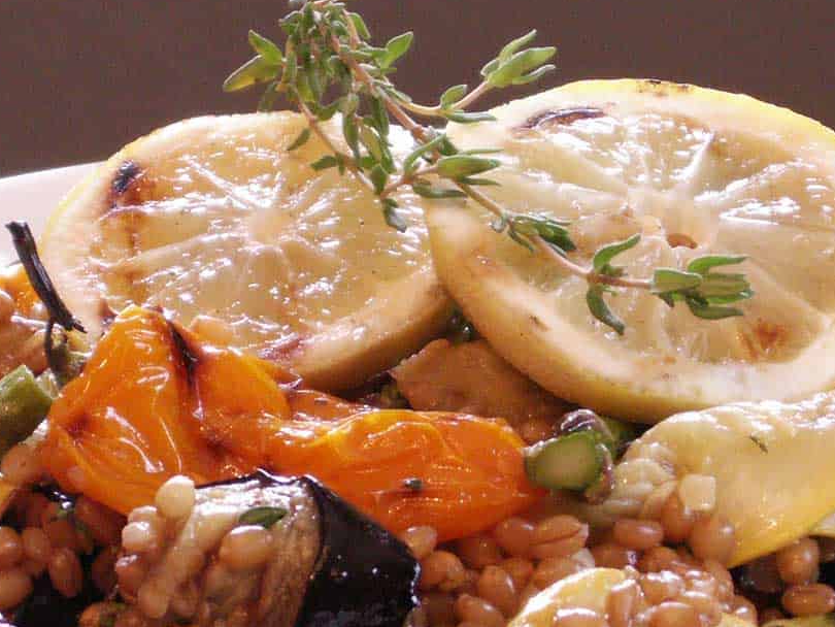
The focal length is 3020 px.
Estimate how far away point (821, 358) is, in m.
0.371
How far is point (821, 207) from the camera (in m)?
0.381
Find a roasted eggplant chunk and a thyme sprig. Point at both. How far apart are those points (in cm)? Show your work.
Roasted eggplant chunk: pixel (286, 582), depth ≈ 32.3 cm
Thyme sprig: pixel (434, 155), depth ≈ 36.7 cm
Difference across the image ≈ 5.2 cm
Depth difference = 36.7 − 32.3 = 4.4 cm
Total distance = √(difference across the image² + depth difference²) = √(5.2² + 4.4²) = 6.8 cm
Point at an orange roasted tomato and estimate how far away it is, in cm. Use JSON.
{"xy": [271, 431], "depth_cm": 35.1}
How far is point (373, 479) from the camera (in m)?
0.343
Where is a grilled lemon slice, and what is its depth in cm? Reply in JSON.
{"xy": [675, 221], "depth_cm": 38.1}
